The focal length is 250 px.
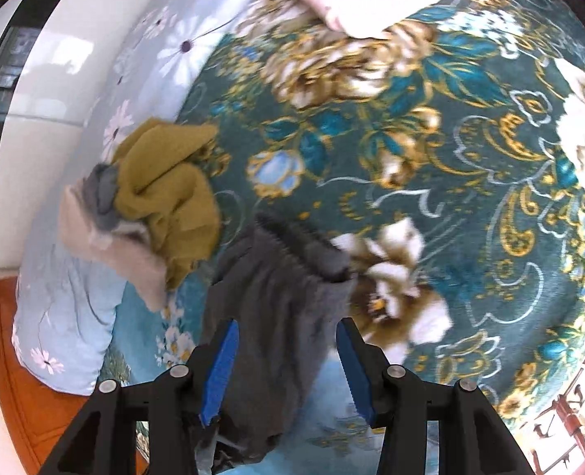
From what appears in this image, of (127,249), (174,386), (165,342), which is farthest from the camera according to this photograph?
(165,342)

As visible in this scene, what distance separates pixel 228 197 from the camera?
0.355m

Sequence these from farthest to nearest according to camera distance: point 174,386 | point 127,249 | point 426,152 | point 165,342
point 165,342 > point 127,249 > point 426,152 > point 174,386

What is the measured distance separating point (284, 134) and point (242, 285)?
20.1 cm

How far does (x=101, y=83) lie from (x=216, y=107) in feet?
2.689

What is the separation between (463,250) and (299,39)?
36.4cm

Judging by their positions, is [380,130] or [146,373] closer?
[380,130]

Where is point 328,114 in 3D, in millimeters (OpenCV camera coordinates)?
(45, -152, 282)

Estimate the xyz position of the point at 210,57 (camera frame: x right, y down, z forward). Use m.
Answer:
(-0.160, -0.368, 0.394)

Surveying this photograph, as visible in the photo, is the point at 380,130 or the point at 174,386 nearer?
the point at 174,386

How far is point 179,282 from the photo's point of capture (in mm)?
402

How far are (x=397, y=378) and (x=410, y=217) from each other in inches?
7.92

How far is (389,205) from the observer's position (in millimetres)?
250

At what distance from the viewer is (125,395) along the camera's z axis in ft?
0.196

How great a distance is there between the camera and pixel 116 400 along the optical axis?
2.06 inches

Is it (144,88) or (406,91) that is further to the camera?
(144,88)

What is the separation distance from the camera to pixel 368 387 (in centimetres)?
7.0

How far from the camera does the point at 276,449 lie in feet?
1.025

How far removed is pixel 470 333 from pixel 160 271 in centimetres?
43.5

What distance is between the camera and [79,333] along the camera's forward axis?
1.784 feet

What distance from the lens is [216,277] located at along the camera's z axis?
32.8cm

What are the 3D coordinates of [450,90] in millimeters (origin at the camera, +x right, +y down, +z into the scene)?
(177, -167, 207)

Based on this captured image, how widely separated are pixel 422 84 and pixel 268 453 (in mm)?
593
